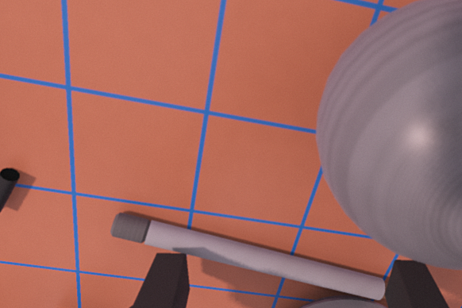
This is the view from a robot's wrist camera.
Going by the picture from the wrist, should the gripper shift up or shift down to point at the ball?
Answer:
up
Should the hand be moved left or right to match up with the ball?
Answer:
right
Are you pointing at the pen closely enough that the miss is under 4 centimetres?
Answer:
Yes
